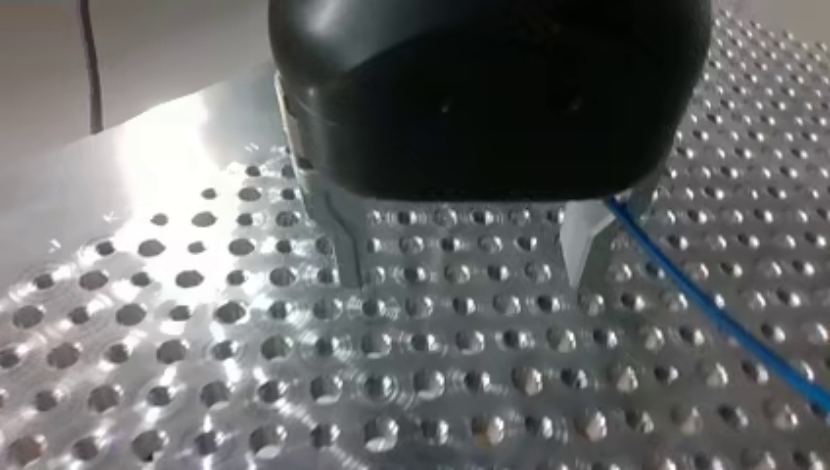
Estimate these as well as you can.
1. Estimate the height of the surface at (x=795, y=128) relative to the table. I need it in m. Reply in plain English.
Measured up from the table, the surface at (x=795, y=128) is at 0.000 meters.
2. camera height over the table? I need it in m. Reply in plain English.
The camera is 0.143 meters above the table.
